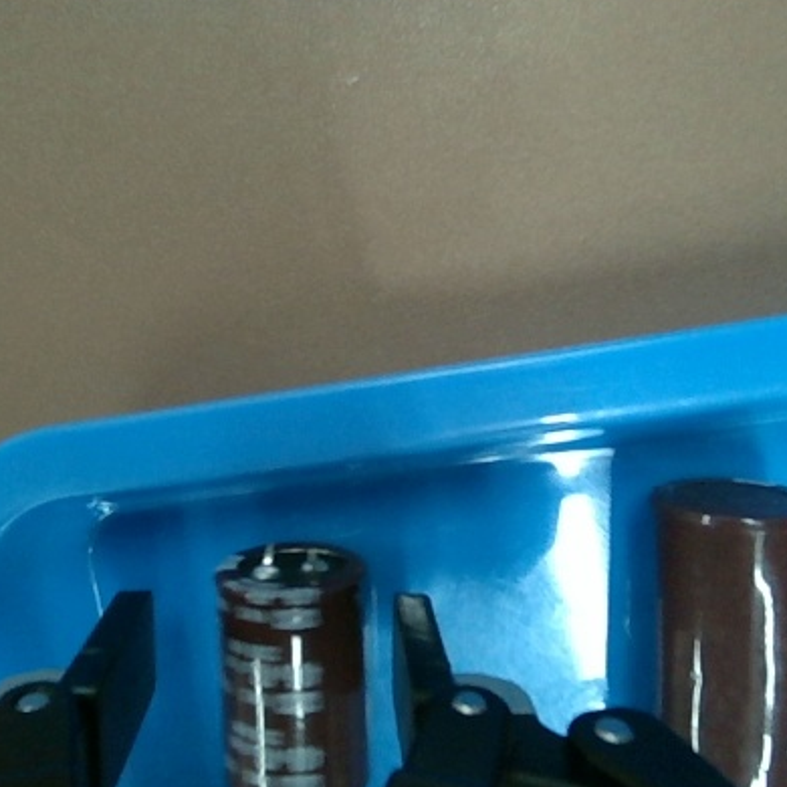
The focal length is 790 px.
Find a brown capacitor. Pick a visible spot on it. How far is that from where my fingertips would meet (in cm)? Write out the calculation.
Where the fingertips would meet: at (270, 661), depth ≈ 16.4 cm
Brown capacitor: at (293, 679), depth ≈ 13.9 cm
Ahead = object depth − fingertip depth = 13.9 − 16.4 = -2.5 cm
Right of the fingertips ≈ 0.6 cm
Down from the fingertips ≈ -0.7 cm
Total distance = √(ahead² + right² + down²) = √((-2.5)² + 0.6² + (-0.7)²) = 2.7 cm
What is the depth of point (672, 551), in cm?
14.1
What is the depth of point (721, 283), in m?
0.157
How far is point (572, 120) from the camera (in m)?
0.157
